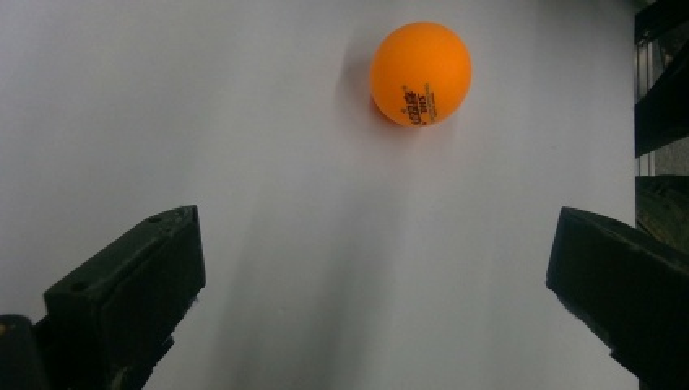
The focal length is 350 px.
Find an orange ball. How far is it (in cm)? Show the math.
Position in the image: (421, 62)
Edges: (420, 23), (420, 125)
Size in the image = 125 - 23 = 102 px
Physical size ~ 3.7 cm
Distance = focal length * physical size / size in the image = 350 * 3.7 / 102 = 12.7 cm
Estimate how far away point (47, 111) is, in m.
0.128
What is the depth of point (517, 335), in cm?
15.5
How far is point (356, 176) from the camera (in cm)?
15.1
